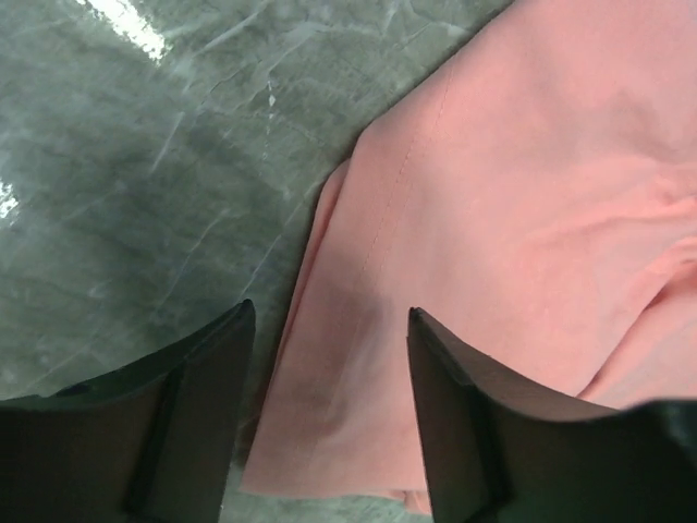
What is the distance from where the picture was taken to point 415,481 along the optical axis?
0.655 feet

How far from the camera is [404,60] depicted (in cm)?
15.2

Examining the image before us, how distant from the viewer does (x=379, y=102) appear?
15.3cm

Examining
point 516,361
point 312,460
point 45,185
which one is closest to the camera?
point 45,185

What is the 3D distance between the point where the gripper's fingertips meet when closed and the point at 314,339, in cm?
2.0

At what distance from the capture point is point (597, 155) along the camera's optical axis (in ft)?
0.72

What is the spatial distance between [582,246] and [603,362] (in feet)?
0.23

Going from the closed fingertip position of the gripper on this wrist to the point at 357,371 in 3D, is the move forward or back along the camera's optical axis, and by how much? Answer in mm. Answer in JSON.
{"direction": "forward", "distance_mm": 22}

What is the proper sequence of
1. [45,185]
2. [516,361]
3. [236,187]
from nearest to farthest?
1. [45,185]
2. [236,187]
3. [516,361]

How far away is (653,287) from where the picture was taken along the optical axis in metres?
0.29

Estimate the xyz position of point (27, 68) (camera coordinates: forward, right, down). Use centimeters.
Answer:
(10.4, -7.9, -4.8)

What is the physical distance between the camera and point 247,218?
0.14 meters

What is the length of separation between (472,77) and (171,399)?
145mm

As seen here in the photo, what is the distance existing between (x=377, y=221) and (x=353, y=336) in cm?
4.6

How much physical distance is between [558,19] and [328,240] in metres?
0.12

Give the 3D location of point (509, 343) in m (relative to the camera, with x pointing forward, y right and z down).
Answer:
(0.220, 0.084, 0.041)

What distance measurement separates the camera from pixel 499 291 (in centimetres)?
21.1

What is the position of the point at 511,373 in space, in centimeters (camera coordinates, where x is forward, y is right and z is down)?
(9.0, 3.5, 2.3)

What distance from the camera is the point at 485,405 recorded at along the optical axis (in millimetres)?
68

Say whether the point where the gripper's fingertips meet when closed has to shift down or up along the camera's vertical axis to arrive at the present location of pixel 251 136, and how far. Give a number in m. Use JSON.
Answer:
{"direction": "up", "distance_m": 0.058}

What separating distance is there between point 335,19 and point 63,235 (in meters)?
0.10

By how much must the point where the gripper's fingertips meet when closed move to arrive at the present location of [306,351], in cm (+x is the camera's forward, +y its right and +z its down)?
(1.5, -1.0, 1.6)

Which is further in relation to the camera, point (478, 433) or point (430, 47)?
point (430, 47)

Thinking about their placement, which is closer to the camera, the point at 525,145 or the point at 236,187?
the point at 236,187

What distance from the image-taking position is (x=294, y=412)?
6.63 inches

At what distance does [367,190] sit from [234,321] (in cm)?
6.5

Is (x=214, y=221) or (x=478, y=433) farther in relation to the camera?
(x=214, y=221)
